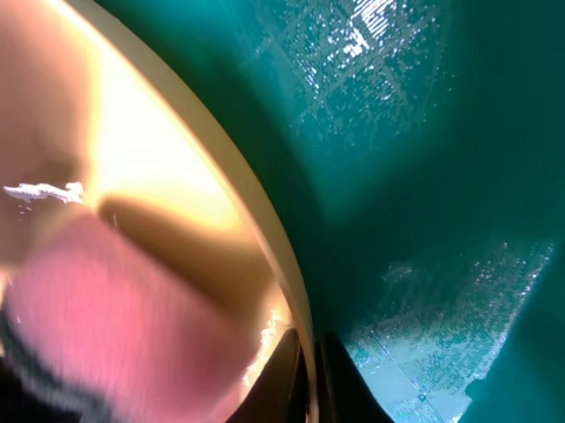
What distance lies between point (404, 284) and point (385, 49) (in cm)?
4.9

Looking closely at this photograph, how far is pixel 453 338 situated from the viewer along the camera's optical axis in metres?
0.09

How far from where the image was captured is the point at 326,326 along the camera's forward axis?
0.10m

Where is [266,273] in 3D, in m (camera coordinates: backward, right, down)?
(-0.091, -0.004, 0.015)

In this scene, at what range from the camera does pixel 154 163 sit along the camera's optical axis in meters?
0.09

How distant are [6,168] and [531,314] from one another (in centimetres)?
13.2

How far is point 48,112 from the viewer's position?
0.09 m

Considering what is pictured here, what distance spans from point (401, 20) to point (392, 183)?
2.8cm

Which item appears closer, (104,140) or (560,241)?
(560,241)

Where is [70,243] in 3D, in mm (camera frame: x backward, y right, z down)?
(-111, -59, 9)

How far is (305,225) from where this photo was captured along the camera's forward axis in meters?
0.08

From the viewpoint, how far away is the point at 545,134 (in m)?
0.06

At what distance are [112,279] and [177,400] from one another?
4.4 cm

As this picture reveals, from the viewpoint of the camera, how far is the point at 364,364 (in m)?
0.10

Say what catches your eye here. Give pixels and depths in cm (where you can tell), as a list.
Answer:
- sponge (113, 317)
- tray floor (467, 176): 6.7 cm

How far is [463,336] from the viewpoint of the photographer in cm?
8.5

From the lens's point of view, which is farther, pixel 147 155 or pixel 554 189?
pixel 147 155
